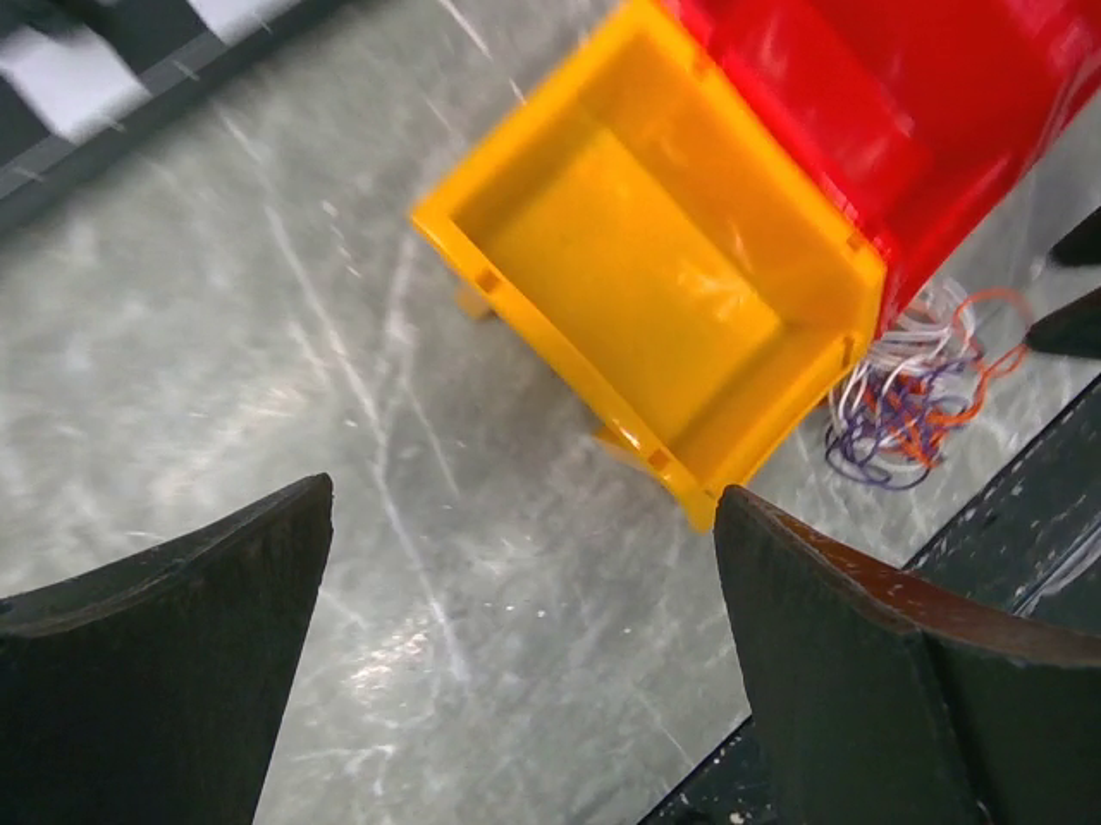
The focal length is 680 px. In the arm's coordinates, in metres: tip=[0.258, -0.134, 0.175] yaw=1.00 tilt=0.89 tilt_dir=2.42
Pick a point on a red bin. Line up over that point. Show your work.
Red bin: pixel (916, 107)
Spot straight below the gripper: (473, 451)
Gap right in the image ≈ 0.220 m
Gap up in the image ≈ 0.174 m
Image right, in the arm's axes = (cos(yaw), sin(yaw)) = (cos(1.00), sin(1.00)) = (0.540, 0.841)
Image up, in the arm's axes = (-sin(yaw), cos(yaw)) = (-0.841, 0.540)
Move = gap right * image right + gap up * image up = 0.220 * (0.540, 0.841) + 0.174 * (-0.841, 0.540) = (-0.028, 0.279) m
Target = tip + move = (0.258, -0.134) + (-0.028, 0.279) = (0.230, 0.145) m
Length of the move = sqrt((-0.028)^2 + 0.279^2) = 0.280 m
Lined up before moving (within 0.02 m)? 0.280 >= 0.02, so no
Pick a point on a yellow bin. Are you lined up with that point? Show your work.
Yellow bin: pixel (632, 222)
Spot straight below the gripper: (473, 451)
Gap right in the image ≈ 0.074 m
Gap up in the image ≈ 0.109 m
Image right, in the arm's axes = (cos(yaw), sin(yaw)) = (cos(1.00), sin(1.00)) = (0.540, 0.841)
Image up, in the arm's axes = (-sin(yaw), cos(yaw)) = (-0.841, 0.540)
Move = gap right * image right + gap up * image up = 0.074 * (0.540, 0.841) + 0.109 * (-0.841, 0.540) = (-0.052, 0.121) m
Target = tip + move = (0.258, -0.134) + (-0.052, 0.121) = (0.206, -0.013) m
Length of the move = sqrt((-0.052)^2 + 0.121^2) = 0.132 m
Lined up (within 0.02 m)? 0.132 >= 0.02, so no
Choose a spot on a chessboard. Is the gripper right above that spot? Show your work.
Chessboard: pixel (86, 93)
Spot straight below the gripper: (473, 451)
Gap right in the image ≈ -0.152 m
Gap up in the image ≈ 0.140 m
Image right, in the arm's axes = (cos(yaw), sin(yaw)) = (cos(1.00), sin(1.00)) = (0.540, 0.841)
Image up, in the arm's axes = (-sin(yaw), cos(yaw)) = (-0.841, 0.540)
Move = gap right * image right + gap up * image up = -0.152 * (0.540, 0.841) + 0.140 * (-0.841, 0.540) = (-0.200, -0.052) m
Target = tip + move = (0.258, -0.134) + (-0.200, -0.052) = (0.058, -0.186) m
Length of the move = sqrt((-0.200)^2 + (-0.052)^2) = 0.207 m
Lined up (within 0.02 m)? 0.207 >= 0.02, so no
